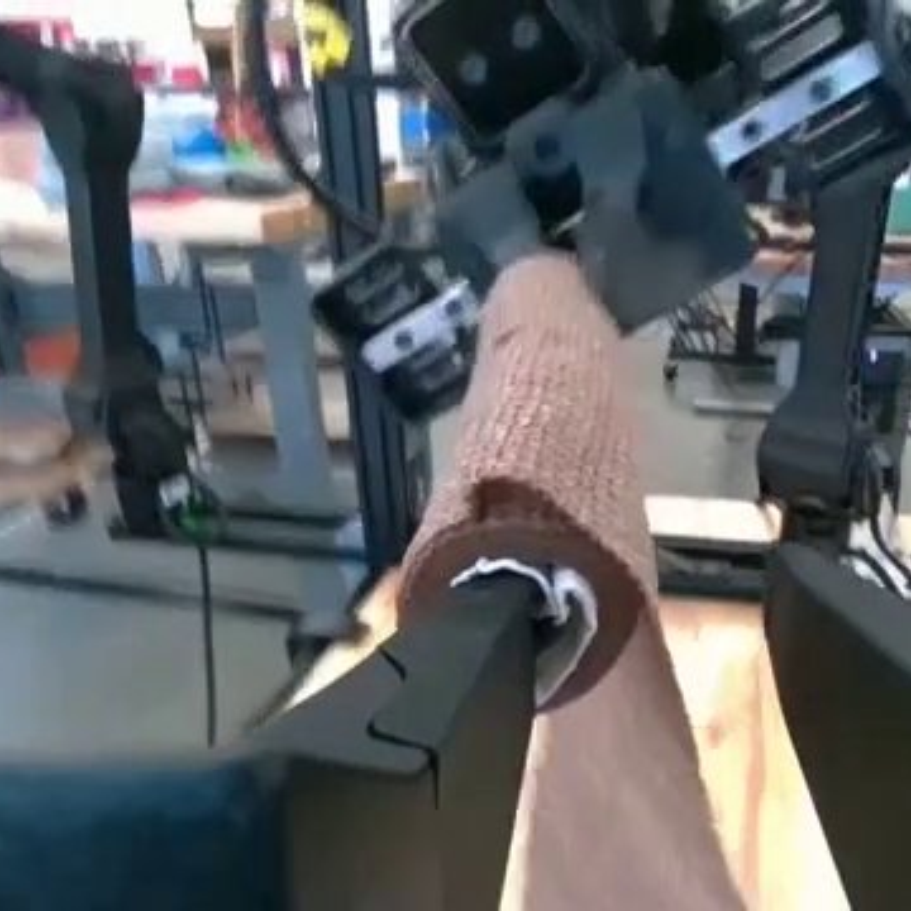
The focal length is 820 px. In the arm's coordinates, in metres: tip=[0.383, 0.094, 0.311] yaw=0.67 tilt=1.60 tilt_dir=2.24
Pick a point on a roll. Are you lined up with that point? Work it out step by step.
Roll: pixel (537, 482)
Spot straight below the gripper: (653, 587)
Offset right in the image: about -0.015 m
Offset up in the image: about -0.002 m
Image right, in the arm's axes = (cos(yaw), sin(yaw)) = (cos(0.67), sin(0.67)) = (0.784, 0.621)
Image up, in the arm's axes = (-sin(yaw), cos(yaw)) = (-0.621, 0.784)
Move = offset right * image right + offset up * image up = -0.015 * (0.784, 0.621) + (-0.002) * (-0.621, 0.784) = (-0.011, -0.011) m
Target = tip + move = (0.383, 0.094) + (-0.011, -0.011) = (0.372, 0.083) m
Distance to move = sqrt((-0.011)^2 + (-0.011)^2) = 0.016 m
Lined up (within 0.02 m)? 0.016 < 0.02, so yes
